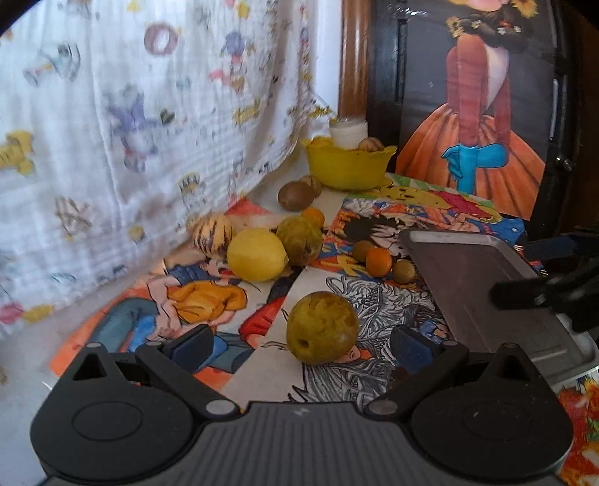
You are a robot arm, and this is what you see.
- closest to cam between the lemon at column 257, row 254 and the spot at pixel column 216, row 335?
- The spot at pixel column 216, row 335.
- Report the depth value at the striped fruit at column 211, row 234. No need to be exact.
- 11 inches.
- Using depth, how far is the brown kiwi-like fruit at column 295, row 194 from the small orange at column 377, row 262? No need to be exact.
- 8 inches.
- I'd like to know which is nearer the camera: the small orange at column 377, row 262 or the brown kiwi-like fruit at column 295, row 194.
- The small orange.
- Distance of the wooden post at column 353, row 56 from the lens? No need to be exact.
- 22 inches.
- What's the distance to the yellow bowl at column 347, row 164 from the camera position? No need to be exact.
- 20 inches.
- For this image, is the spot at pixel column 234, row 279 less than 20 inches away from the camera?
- Yes.
